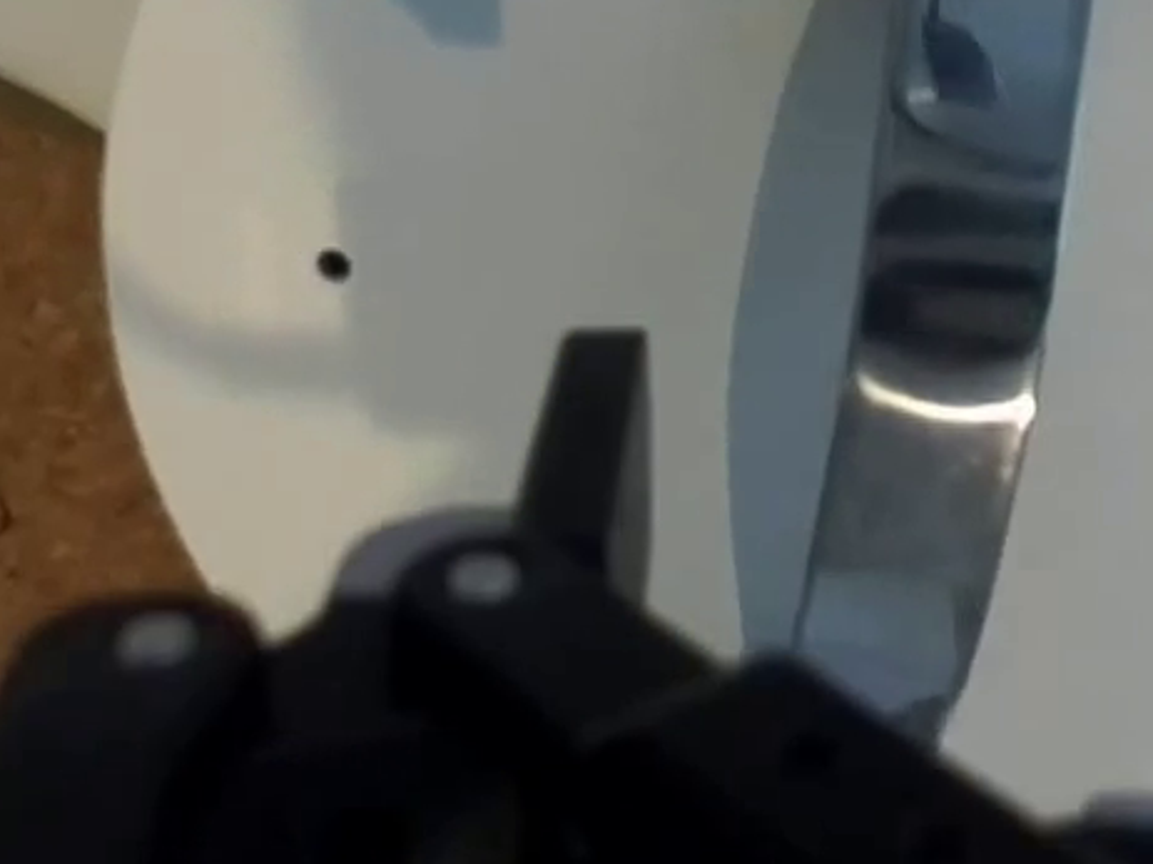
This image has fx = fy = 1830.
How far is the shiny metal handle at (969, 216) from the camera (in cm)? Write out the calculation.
Physical size ≈ 2.1 cm
Edge pixels: (868, 202), (1060, 230)
Size in the image = sqrt((1060 - 868)^2 + (230 - 202)^2) = 194 px
Distance = focal length * physical size / size in the image = 1830 * 2.1 / 194 = 19.8 cm
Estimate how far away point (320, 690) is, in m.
0.11
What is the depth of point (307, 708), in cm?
11.1
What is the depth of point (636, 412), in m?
0.14
